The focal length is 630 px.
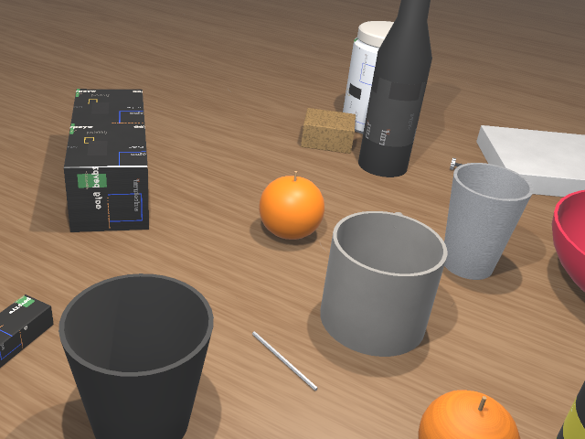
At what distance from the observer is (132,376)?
0.336 m

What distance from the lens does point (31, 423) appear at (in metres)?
0.409

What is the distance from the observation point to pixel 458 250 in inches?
23.04

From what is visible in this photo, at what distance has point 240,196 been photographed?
0.682 metres

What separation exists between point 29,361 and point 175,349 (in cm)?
11.5

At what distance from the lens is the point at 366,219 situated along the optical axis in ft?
1.730

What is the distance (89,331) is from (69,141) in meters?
0.261

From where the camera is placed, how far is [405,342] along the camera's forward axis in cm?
49.5

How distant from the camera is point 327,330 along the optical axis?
0.514 m

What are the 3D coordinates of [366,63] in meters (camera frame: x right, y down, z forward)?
(0.093, -0.196, 0.800)

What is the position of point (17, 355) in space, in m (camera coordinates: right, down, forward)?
(-0.201, 0.099, 0.457)

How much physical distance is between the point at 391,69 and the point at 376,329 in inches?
12.72

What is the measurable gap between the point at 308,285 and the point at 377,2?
1.111 metres

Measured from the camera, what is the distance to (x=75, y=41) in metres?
1.057

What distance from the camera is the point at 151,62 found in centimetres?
100.6

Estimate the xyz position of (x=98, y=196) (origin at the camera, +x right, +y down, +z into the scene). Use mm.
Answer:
(-179, -21, 578)

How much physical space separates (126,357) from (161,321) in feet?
0.121

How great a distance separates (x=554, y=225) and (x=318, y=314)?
233mm
